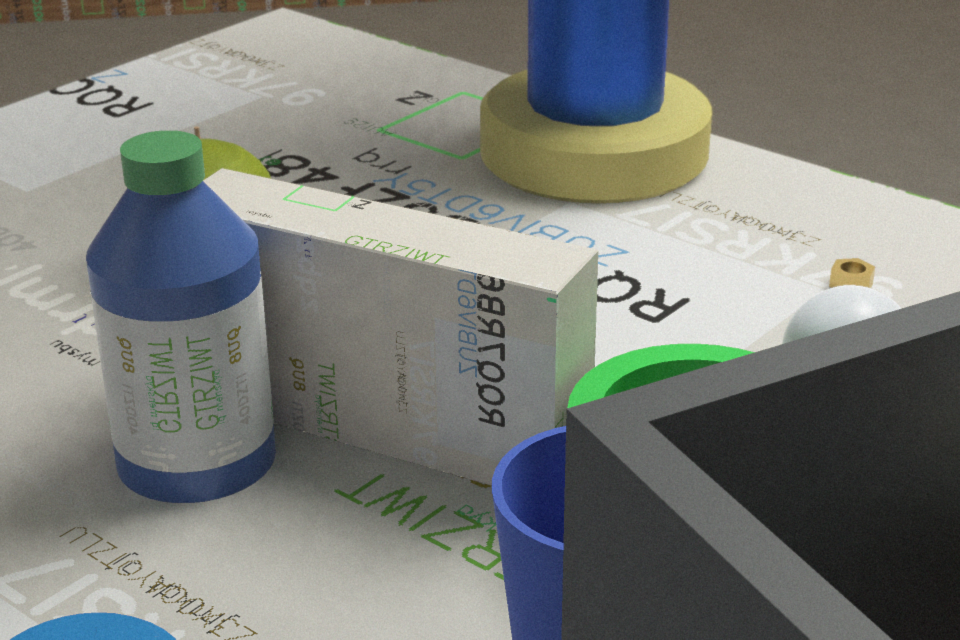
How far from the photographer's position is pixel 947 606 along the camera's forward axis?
0.47m

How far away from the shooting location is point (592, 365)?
0.65m

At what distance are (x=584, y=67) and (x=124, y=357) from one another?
13.68 inches

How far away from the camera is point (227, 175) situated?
26.93 inches

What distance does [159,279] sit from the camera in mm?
595

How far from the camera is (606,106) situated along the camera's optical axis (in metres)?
0.88

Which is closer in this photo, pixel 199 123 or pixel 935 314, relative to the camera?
pixel 935 314

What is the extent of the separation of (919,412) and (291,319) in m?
0.30

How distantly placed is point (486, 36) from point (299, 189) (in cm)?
254.3

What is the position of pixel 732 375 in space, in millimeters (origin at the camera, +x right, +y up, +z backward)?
(62, -14, -396)

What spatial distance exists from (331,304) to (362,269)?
0.03 meters

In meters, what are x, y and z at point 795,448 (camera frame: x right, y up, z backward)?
(0.079, -0.032, -0.408)

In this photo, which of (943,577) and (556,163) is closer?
(943,577)

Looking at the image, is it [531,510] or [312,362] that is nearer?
[531,510]

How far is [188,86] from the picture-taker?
1.03 m

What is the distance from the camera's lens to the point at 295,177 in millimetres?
910

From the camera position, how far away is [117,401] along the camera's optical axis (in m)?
0.63
